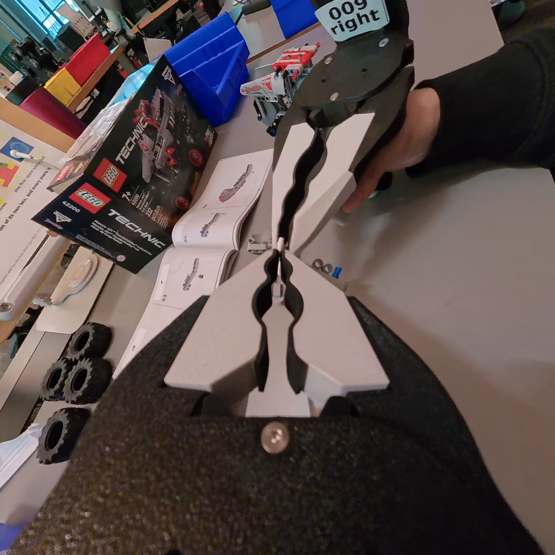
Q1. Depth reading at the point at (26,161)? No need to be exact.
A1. Roughly 0.33 meters.

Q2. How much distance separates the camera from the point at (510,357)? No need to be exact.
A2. Roughly 0.15 meters.

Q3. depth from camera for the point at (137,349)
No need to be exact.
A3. Roughly 0.31 meters.

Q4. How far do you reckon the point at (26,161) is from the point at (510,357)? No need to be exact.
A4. Roughly 0.58 meters.

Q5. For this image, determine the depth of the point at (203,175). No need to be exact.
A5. Roughly 0.44 meters.

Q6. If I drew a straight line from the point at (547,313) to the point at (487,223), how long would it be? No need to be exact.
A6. Roughly 0.08 meters.

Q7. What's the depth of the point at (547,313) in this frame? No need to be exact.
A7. Roughly 0.16 meters.

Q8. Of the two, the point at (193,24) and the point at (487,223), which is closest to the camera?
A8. The point at (487,223).

